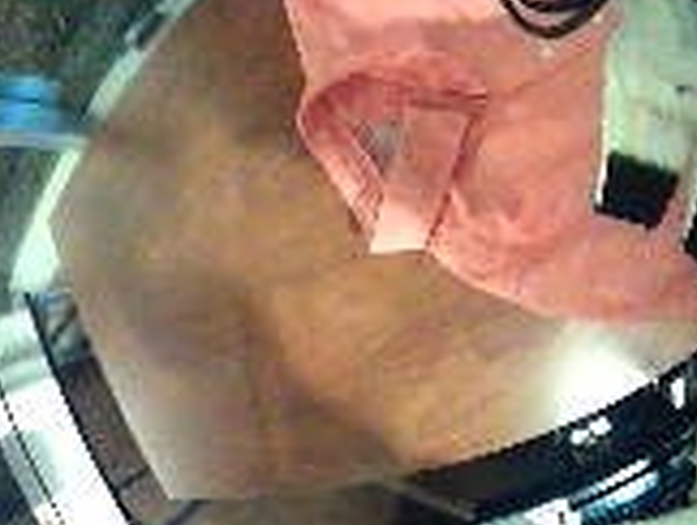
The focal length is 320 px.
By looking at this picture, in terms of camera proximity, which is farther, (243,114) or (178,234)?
(178,234)

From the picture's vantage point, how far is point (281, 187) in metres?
0.311

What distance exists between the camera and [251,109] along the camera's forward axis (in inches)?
12.39

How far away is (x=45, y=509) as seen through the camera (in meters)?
0.792

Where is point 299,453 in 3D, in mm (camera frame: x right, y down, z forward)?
(-46, 215, 322)

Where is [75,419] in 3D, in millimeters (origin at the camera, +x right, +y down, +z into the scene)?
(-633, 366, 518)

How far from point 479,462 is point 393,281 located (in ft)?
3.353

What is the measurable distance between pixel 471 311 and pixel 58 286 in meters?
1.702

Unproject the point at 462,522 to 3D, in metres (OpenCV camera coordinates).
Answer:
(0.496, 0.929, 0.975)

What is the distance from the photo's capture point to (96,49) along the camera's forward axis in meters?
0.721

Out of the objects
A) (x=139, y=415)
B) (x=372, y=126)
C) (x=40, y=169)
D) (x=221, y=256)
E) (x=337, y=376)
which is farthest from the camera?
(x=40, y=169)

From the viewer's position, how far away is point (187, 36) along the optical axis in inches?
13.10

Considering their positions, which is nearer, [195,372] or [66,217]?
[195,372]

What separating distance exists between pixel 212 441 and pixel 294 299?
0.786ft

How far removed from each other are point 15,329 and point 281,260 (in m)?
0.930

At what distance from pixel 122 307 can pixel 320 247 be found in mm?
327

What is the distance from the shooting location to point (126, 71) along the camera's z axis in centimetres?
77.7

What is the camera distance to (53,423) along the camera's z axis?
0.556 m

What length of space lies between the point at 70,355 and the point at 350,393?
182.8cm

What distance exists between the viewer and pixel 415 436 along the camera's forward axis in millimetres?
286

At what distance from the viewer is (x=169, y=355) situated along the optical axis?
37.1 centimetres

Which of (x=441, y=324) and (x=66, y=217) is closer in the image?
(x=441, y=324)

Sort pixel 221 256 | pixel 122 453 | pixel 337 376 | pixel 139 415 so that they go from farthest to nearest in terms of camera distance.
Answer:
pixel 122 453
pixel 139 415
pixel 221 256
pixel 337 376
